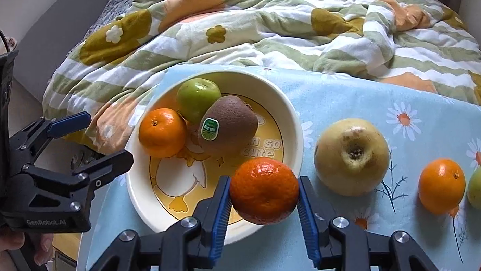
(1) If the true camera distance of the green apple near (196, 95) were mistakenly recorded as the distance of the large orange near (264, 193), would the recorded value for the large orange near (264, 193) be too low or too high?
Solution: too high
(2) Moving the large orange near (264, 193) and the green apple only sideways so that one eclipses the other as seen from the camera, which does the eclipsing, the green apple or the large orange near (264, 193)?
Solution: the large orange
